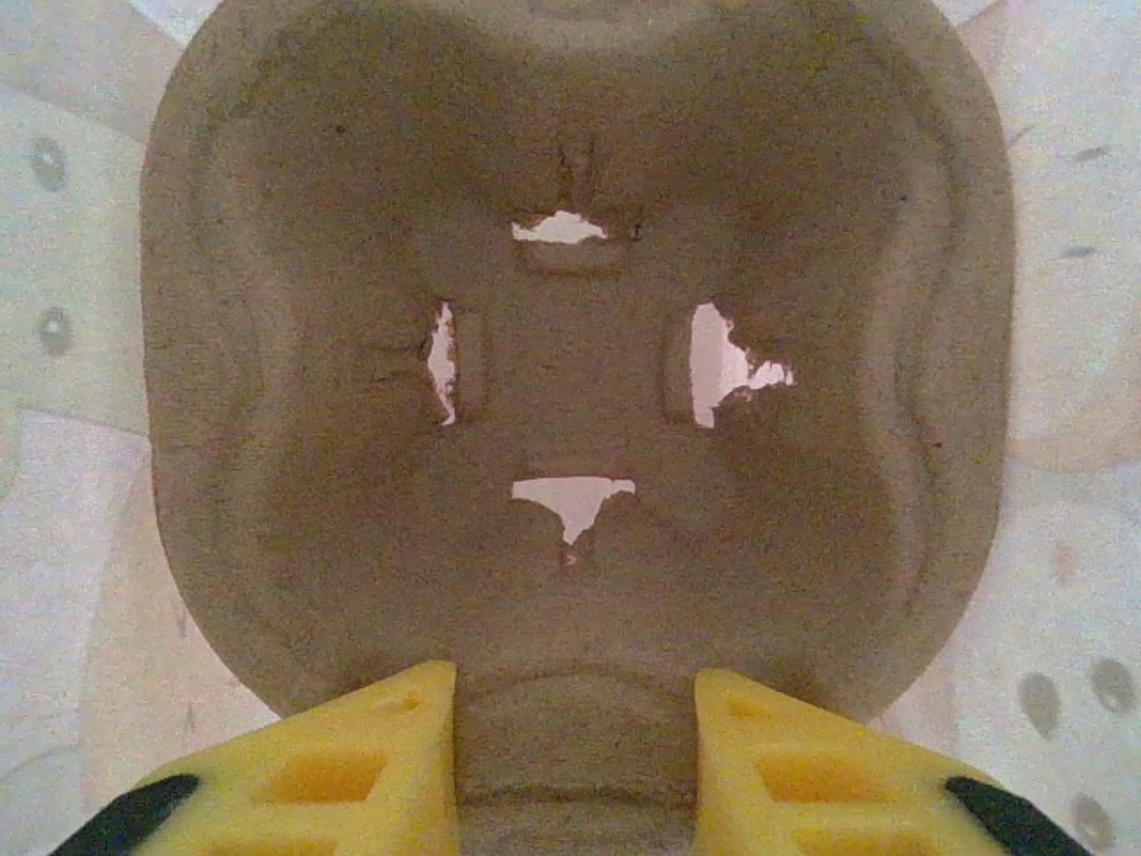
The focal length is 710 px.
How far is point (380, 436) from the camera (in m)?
0.11
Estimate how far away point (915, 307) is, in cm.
9.0
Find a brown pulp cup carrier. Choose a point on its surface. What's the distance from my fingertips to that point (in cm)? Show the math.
Where the fingertips would meet: at (573, 700), depth ≈ 9.3 cm
Brown pulp cup carrier: at (571, 355), depth ≈ 12.1 cm
Forward = object depth − fingertip depth = 12.1 − 9.3 = 2.8 cm
Right of the fingertips ≈ 0.0 cm
Down from the fingertips ≈ -4.9 cm
Total distance = √(forward² + right² + down²) = √(2.8² + 0.0² + (-4.9)²) = 5.6 cm
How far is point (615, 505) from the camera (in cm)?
11.9
